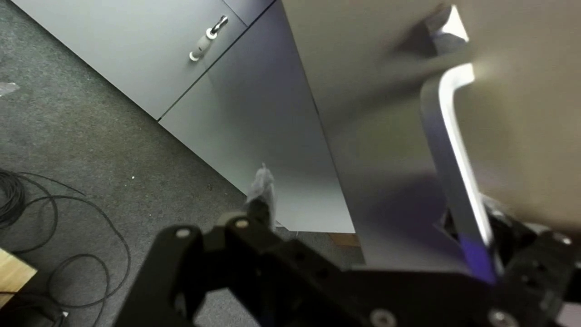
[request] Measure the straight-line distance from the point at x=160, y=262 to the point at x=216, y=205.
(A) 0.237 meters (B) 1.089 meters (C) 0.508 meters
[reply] B
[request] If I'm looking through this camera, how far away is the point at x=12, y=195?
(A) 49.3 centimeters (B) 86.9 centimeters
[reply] B
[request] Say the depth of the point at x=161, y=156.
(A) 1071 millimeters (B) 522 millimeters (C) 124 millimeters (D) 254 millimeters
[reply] A
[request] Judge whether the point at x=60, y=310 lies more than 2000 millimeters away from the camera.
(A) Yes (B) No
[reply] B
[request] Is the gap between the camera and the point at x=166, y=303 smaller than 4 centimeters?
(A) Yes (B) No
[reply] B
